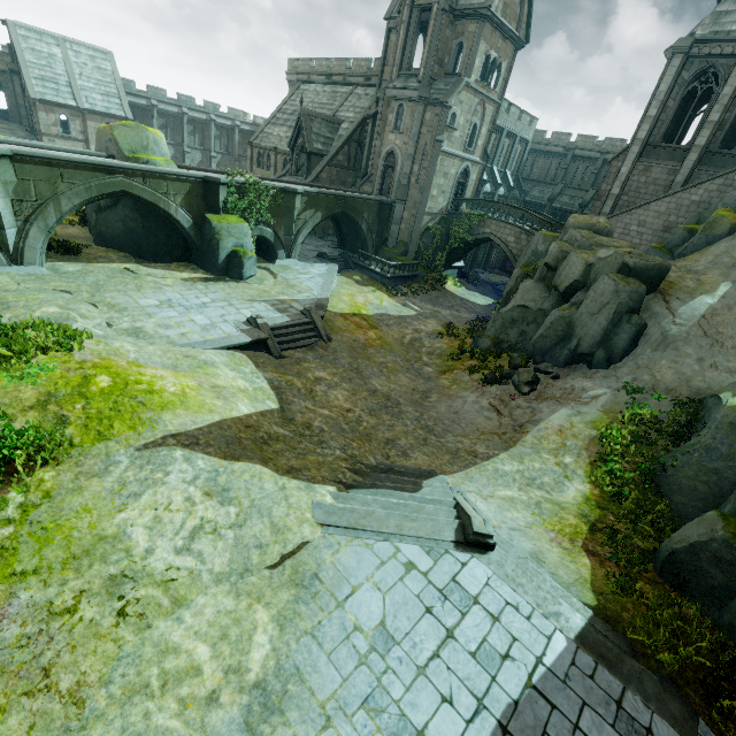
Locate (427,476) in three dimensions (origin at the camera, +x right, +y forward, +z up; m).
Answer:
(1.83, 11.38, -3.36)

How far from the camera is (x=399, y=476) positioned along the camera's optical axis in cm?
1094

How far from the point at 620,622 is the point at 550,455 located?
18.6 ft

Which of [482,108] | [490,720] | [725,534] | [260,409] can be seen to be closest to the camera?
[490,720]

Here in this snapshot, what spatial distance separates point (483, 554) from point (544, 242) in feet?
76.4

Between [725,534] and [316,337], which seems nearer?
[725,534]

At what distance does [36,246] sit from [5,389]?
1198 cm

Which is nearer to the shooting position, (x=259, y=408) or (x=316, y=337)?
(x=259, y=408)

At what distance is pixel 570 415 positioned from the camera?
14.1 meters

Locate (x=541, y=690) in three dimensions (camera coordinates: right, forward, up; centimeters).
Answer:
(298, 634, -556)

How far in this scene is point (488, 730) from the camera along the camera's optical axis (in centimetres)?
572

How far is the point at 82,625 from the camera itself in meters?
5.65

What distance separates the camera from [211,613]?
6.38 metres

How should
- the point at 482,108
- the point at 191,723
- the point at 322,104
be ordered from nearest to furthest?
the point at 191,723
the point at 482,108
the point at 322,104

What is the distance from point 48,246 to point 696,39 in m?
38.9

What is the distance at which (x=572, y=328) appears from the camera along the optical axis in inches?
652

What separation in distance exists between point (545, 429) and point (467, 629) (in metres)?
8.80

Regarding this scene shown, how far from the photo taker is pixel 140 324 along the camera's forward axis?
1464 cm

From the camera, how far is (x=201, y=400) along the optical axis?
10617 millimetres

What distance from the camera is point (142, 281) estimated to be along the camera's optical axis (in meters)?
18.5

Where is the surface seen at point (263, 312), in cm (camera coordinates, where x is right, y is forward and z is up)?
(-510, 1805, 274)

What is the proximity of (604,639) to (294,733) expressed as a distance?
19.9 feet
